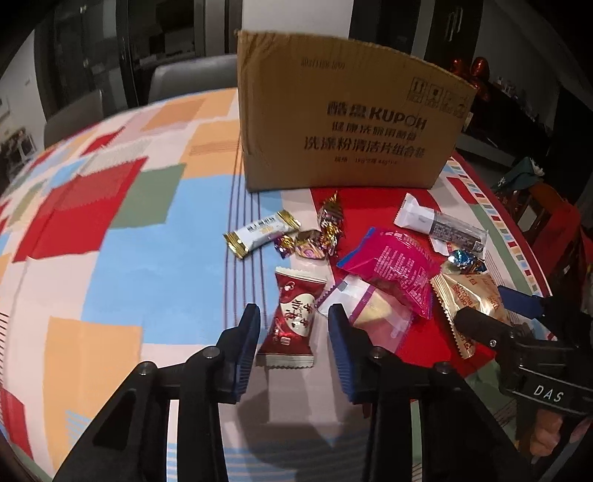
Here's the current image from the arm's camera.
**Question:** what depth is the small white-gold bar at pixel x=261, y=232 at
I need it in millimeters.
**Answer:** 174 mm.

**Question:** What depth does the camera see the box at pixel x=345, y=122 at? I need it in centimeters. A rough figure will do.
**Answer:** 16 cm.

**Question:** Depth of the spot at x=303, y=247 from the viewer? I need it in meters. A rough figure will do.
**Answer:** 0.17 m.

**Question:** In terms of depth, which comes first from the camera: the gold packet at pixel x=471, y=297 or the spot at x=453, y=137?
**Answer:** The gold packet at pixel x=471, y=297.

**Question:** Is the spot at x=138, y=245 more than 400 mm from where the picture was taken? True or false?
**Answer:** False.

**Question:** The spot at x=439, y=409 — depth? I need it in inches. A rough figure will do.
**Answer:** 2 in.

